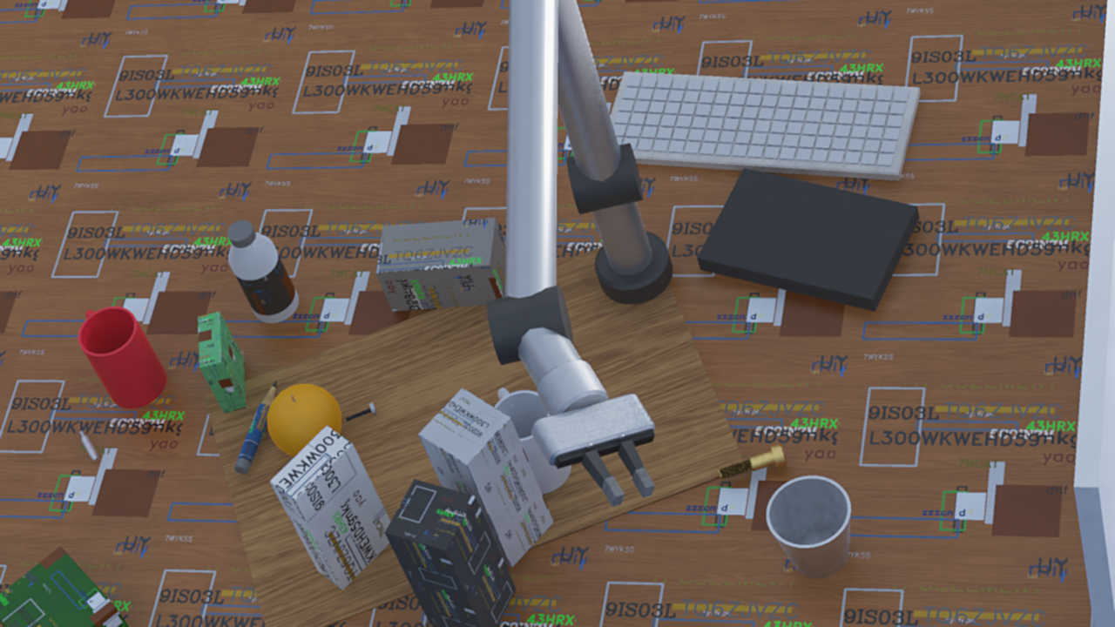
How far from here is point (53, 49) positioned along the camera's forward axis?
12.038 ft

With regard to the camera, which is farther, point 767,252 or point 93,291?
point 93,291

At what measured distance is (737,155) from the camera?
3.288m

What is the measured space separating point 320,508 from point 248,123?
714mm

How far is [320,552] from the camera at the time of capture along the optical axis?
3015 mm

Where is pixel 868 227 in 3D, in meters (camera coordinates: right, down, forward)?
(0.345, -0.095, 3.175)

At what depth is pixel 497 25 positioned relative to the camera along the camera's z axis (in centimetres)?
352.0

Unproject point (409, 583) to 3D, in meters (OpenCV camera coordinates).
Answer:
(-0.152, 0.278, 2.948)

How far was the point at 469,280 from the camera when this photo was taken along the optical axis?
10.566 feet

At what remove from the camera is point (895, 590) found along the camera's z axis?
9.571ft

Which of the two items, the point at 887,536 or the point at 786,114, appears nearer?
the point at 887,536

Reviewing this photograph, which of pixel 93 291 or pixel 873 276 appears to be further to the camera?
pixel 93 291

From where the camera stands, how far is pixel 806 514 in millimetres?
2960

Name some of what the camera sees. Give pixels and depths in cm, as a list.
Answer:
- bottle (260, 273): 324.3 cm
- box (450, 557): 285.6 cm

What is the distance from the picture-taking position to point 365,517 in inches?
119.35

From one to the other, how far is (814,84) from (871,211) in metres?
0.215

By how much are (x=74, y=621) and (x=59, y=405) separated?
34.6cm

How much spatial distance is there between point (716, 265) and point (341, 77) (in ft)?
1.969
